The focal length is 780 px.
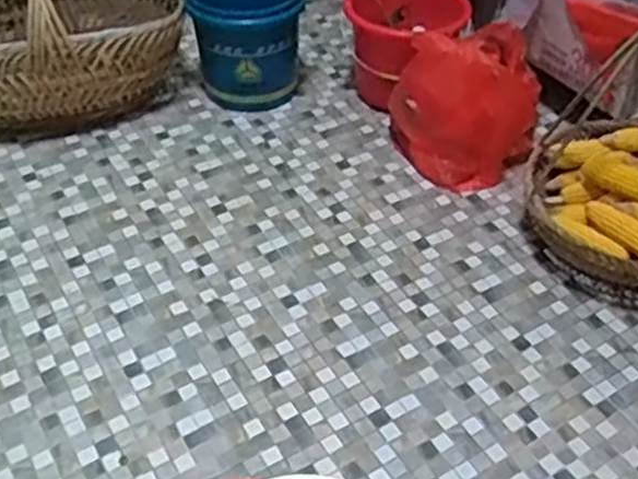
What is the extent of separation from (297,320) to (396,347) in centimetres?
18.2

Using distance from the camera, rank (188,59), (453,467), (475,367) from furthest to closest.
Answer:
1. (188,59)
2. (475,367)
3. (453,467)

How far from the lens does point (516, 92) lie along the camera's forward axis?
1563 mm

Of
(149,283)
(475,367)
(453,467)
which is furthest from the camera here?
(149,283)

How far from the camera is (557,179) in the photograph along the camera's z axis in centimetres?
156.0

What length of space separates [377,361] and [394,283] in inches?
7.23

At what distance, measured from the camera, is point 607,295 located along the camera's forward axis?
142.3 centimetres

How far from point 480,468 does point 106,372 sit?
62.7 cm

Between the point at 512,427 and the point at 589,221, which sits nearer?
the point at 512,427

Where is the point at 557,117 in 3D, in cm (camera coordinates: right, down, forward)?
(54.0, -27.4, 175.1)

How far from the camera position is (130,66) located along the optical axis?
66.61 inches

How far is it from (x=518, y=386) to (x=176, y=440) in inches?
22.18

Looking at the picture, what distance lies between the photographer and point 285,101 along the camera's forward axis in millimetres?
1888

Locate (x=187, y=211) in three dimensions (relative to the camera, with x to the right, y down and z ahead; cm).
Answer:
(-26.1, -5.4, 158.7)

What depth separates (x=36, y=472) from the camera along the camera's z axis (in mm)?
1180

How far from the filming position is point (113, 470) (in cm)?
118.0

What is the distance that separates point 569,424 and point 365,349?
0.361 meters

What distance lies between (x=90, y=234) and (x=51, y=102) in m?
0.320

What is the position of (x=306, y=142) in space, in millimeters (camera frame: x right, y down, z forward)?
(-26, -214, 1761)

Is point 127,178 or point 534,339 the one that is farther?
point 127,178

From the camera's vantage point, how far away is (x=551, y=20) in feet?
5.455

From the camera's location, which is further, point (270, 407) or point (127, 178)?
point (127, 178)

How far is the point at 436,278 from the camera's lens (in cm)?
146.7
